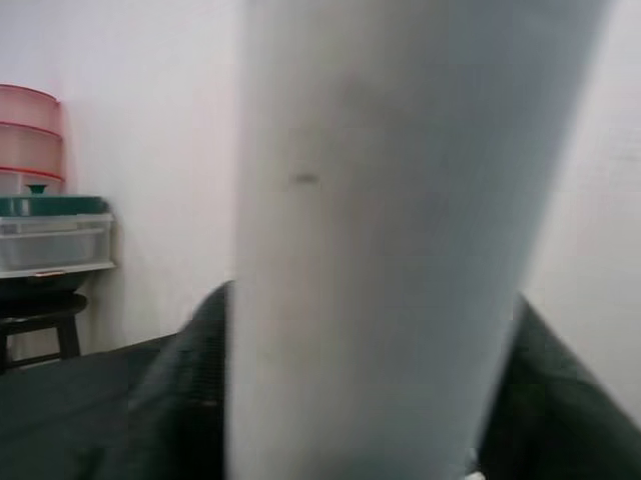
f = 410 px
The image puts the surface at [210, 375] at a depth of 6.6 centimeters.
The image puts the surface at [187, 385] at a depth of 6.3 centimeters.
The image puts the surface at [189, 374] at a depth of 6.5 centimeters.
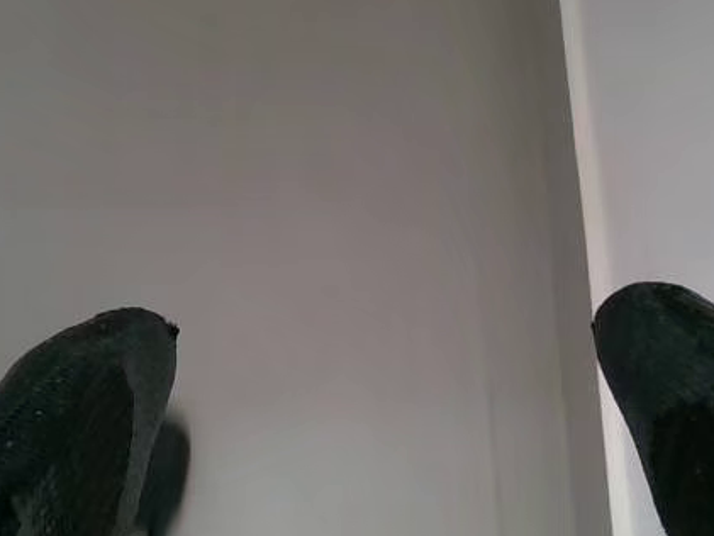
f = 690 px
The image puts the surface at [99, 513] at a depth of 7.3 centimeters.
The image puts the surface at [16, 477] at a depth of 6.1 centimeters.
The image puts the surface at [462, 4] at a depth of 82.9 centimeters.
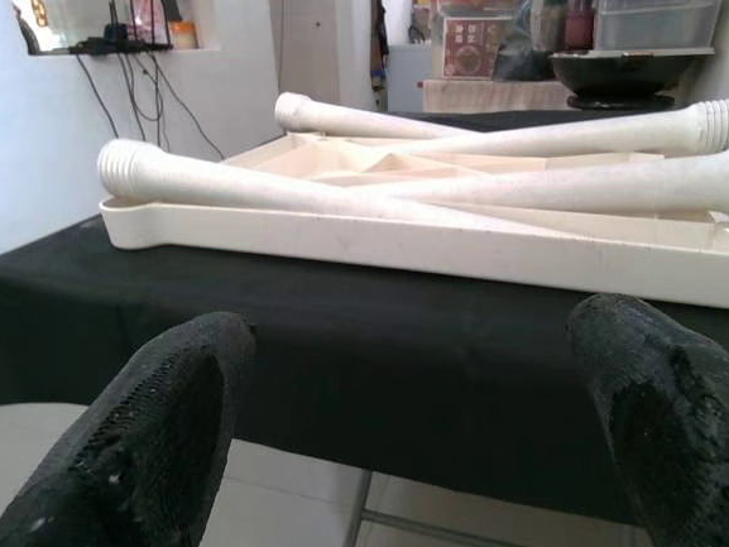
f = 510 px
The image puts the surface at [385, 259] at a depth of 36.1 centimeters.
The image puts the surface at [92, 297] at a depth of 36.2 centimeters.
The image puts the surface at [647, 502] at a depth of 7.3 centimeters.
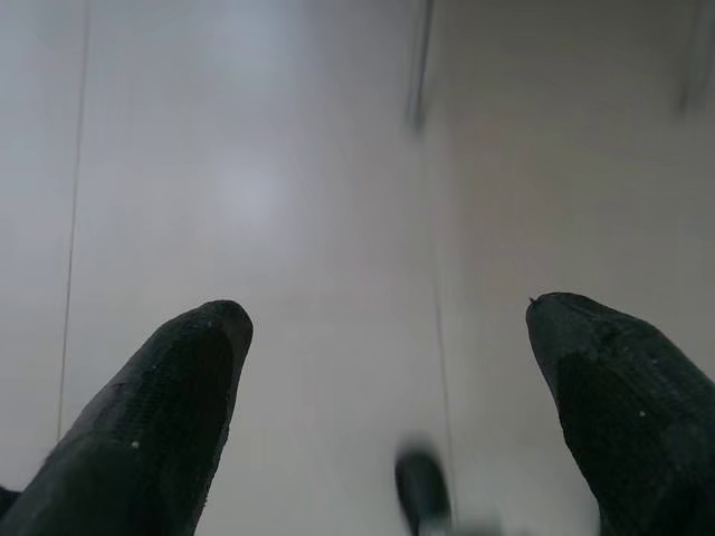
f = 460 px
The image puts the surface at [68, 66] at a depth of 86.0 centimeters.
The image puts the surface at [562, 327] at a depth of 8.3 centimeters.
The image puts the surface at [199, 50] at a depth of 87.0 centimeters.
